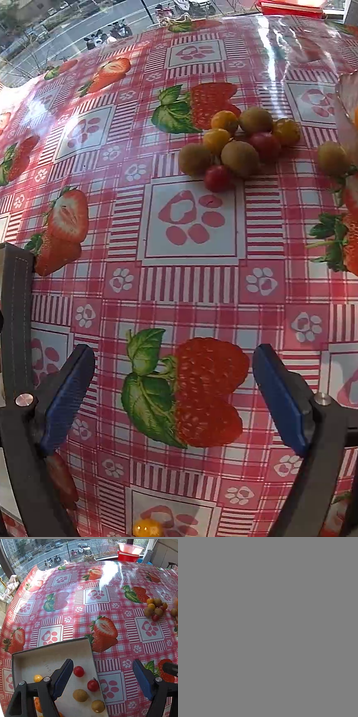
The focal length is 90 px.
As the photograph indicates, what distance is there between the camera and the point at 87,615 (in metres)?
0.238

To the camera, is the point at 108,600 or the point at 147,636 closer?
the point at 147,636

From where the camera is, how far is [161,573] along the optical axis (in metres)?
0.318

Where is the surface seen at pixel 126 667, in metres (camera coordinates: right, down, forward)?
(0.075, 0.080, 0.170)

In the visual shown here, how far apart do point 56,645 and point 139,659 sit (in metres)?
0.174

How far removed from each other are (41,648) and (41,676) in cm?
6.4

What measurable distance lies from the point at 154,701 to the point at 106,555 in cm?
173.7

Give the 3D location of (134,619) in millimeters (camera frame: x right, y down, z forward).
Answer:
(112, -23, 217)

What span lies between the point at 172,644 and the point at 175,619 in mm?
92

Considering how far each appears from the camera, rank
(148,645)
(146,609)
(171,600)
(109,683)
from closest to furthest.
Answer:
(109,683) < (148,645) < (146,609) < (171,600)

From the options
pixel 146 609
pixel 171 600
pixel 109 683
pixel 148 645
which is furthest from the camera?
pixel 171 600

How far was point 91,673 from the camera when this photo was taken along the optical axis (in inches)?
6.72

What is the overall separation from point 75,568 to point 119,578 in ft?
0.668

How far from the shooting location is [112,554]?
3.894 feet

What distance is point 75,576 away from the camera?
0.329m

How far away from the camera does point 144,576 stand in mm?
301

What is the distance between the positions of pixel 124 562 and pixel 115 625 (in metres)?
0.362

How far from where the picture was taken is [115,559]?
3.775 ft

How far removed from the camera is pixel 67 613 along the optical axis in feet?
0.817

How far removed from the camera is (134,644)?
188 millimetres

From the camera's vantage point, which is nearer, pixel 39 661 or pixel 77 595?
pixel 39 661

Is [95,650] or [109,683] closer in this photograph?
[109,683]

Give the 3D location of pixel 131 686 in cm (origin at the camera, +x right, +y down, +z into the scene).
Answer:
(8.2, 11.7, 15.0)
